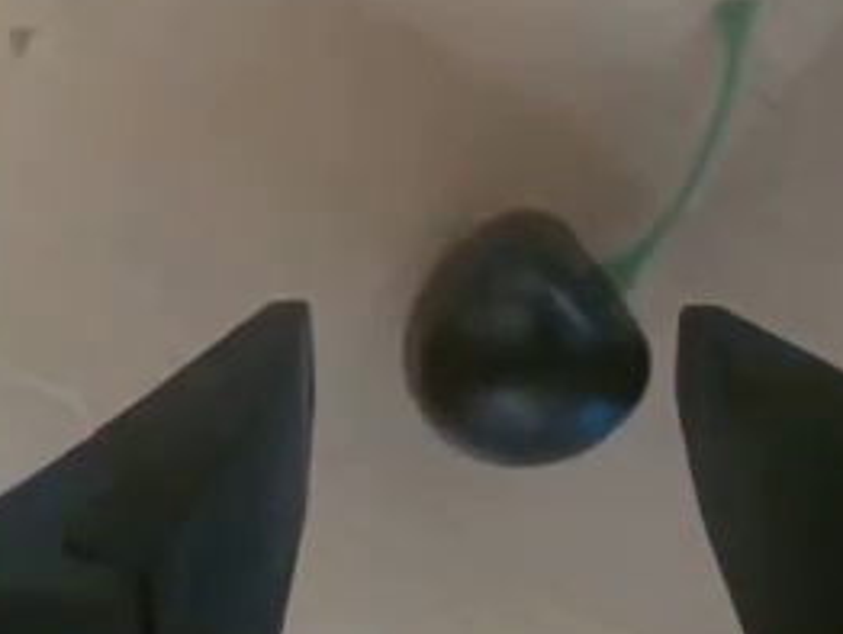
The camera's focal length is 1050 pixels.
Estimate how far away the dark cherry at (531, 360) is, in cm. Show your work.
Physical size ≈ 2.5 cm
Endpoints: (440, 260), (603, 439)
Size in the image = √((603 - 440)² + (439 - 260)²) = 242 px
Depth = focal length · physical size / size in the image = 1050 · 2.5 / 242 = 10.8 cm
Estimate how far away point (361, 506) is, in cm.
12.6
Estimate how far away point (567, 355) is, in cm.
10.6
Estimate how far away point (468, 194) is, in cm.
11.6
